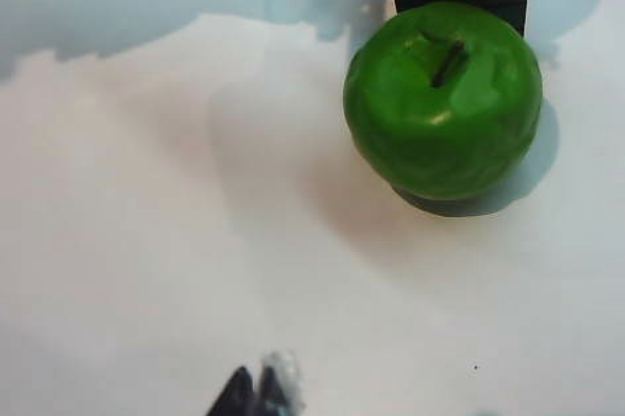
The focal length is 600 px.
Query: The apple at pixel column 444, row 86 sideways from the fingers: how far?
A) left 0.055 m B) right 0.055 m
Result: B
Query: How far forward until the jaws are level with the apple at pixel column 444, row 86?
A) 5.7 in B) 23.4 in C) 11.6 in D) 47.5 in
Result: A
